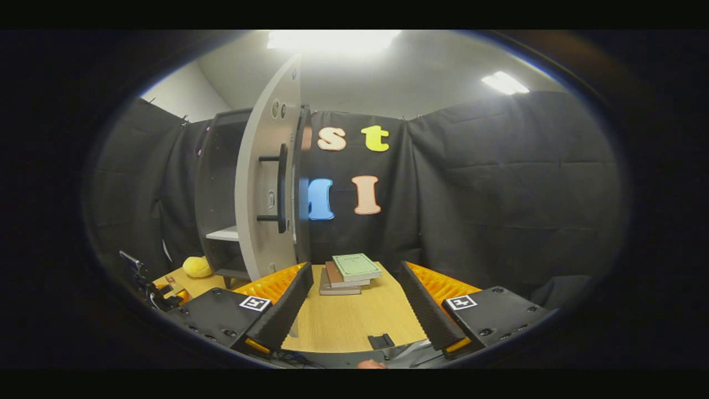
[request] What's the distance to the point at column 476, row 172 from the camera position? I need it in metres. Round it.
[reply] 0.73 metres.
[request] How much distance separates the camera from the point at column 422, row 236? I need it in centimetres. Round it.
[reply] 113 centimetres.
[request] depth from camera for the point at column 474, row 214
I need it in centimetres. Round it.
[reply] 77 centimetres.
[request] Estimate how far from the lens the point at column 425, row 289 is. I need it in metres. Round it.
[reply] 0.10 metres.
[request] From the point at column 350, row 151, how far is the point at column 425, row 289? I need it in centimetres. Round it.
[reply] 117 centimetres.
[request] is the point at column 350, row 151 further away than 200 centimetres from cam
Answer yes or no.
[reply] No.
